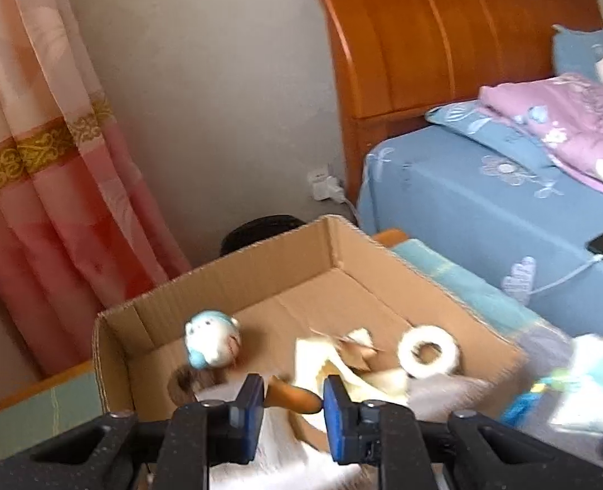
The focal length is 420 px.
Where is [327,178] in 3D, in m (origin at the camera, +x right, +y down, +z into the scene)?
(0.083, -0.210, 1.304)

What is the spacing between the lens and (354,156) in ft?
3.78

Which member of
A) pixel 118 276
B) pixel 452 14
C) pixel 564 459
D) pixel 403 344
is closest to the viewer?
pixel 564 459

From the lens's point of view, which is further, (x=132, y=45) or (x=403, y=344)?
(x=132, y=45)

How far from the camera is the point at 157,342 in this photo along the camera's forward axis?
37.5cm

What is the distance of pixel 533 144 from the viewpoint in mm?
881

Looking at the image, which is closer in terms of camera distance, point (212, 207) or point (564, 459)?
point (564, 459)

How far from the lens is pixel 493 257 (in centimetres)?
79.1

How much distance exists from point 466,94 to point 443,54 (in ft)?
0.50

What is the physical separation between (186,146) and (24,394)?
0.83 meters

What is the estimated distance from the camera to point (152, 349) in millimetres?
372

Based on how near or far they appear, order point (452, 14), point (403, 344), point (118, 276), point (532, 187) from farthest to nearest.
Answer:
point (452, 14), point (532, 187), point (118, 276), point (403, 344)

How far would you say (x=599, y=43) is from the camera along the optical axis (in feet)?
4.21

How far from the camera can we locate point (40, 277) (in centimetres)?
59.6

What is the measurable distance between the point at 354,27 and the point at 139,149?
645 mm

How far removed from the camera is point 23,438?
11.87 inches

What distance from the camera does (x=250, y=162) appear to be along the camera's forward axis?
3.862 ft

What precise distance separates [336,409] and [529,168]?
0.95 meters

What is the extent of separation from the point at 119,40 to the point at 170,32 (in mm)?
133

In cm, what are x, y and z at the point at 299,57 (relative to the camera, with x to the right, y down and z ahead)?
(-0.4, -54.2, 111.5)

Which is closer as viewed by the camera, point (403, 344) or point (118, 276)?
point (403, 344)

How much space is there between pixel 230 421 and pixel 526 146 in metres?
1.01

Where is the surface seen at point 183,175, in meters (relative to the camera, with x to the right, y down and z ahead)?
(-0.319, -0.191, 1.088)
